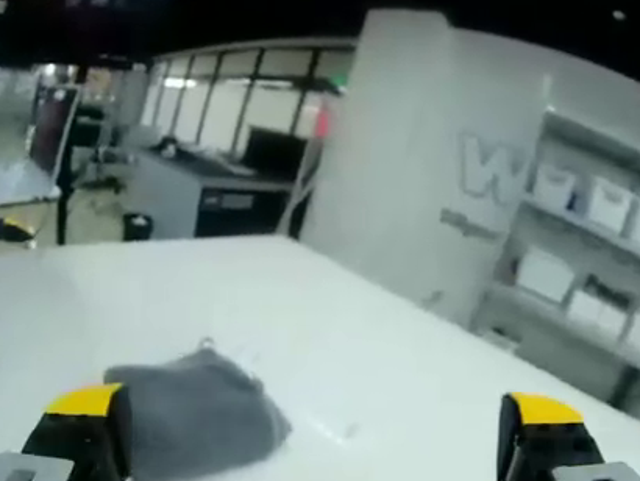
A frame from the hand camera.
In camera coordinates, the spot at (520, 258) has a depth of 194 cm.
In camera coordinates, the spot at (152, 236) has a depth of 251 cm.
In camera coordinates, the towel at (194, 414) has a depth of 29 cm.
In camera coordinates, the spot at (458, 295) has a depth of 248 cm.
In camera coordinates, the spot at (389, 108) has a depth of 263 cm.
In camera coordinates, the spot at (562, 225) has a depth of 197 cm.
